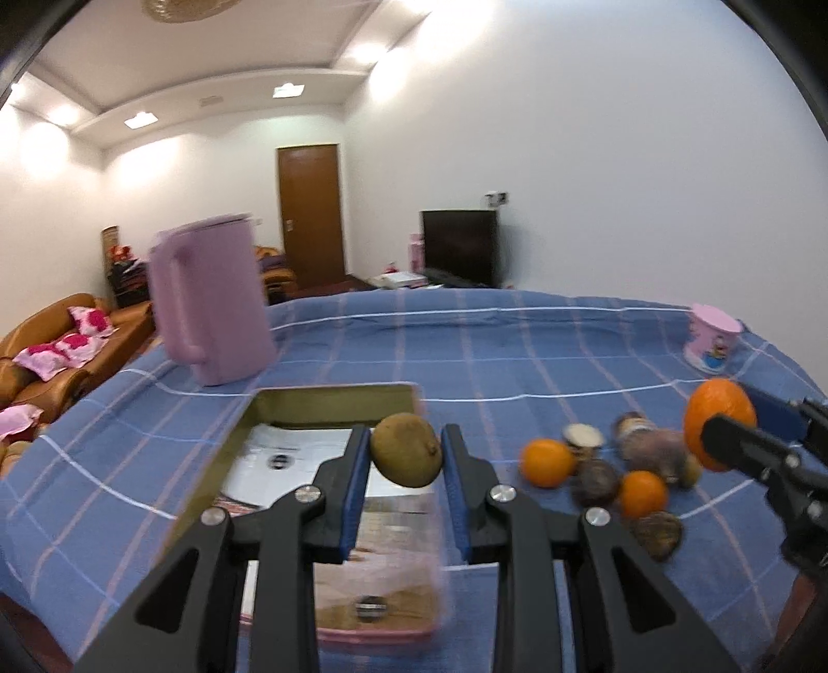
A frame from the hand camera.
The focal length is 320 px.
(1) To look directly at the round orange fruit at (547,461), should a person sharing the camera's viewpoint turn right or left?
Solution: right
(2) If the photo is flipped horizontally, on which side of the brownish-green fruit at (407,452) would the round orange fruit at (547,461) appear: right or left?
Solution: left
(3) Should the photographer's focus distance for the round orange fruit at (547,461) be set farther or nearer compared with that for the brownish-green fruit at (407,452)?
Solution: farther
